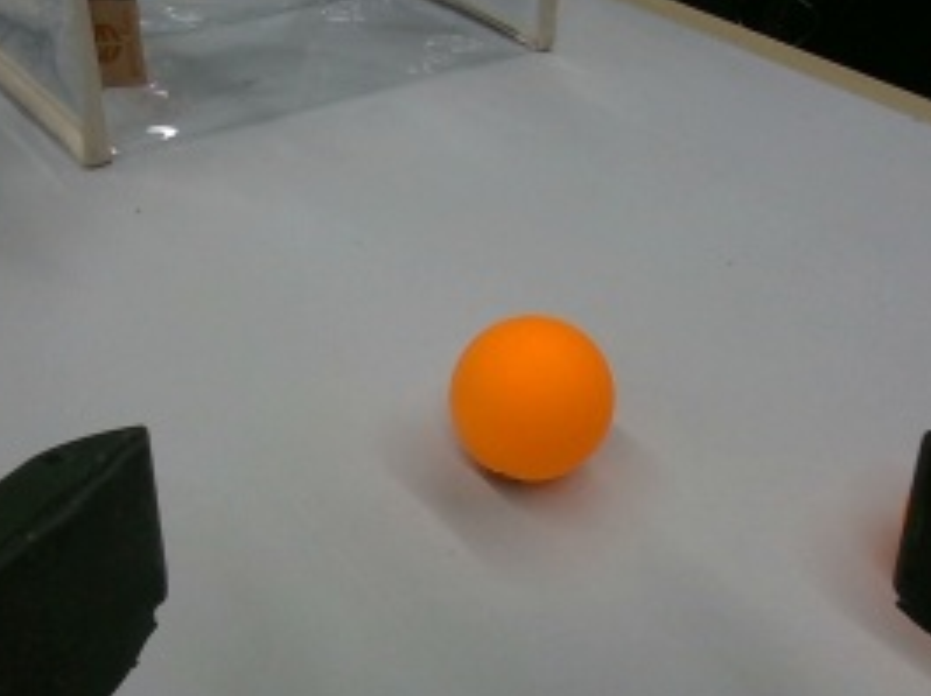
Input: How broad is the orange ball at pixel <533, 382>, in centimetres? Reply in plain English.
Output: The real width of the orange ball at pixel <533, 382> is roughly 3.8 cm.
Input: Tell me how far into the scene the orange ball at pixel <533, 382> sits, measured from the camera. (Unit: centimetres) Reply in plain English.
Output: The orange ball at pixel <533, 382> is at a depth of 17.0 cm.
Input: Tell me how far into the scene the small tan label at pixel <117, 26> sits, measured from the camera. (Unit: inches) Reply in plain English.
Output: The camera is separated from the small tan label at pixel <117, 26> by 10.4 in.
